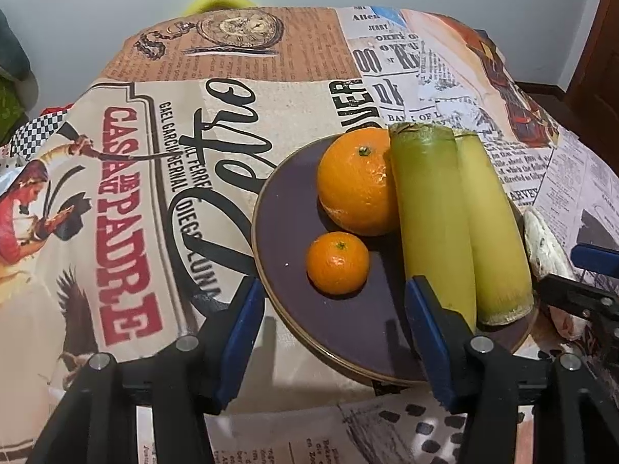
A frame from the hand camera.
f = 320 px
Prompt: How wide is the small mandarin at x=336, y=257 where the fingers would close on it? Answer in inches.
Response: 1.3

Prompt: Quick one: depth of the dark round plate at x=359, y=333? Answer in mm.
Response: 148

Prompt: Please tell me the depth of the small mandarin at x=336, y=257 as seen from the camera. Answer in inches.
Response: 6.1

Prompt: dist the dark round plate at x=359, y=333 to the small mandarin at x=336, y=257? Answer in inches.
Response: 1.6

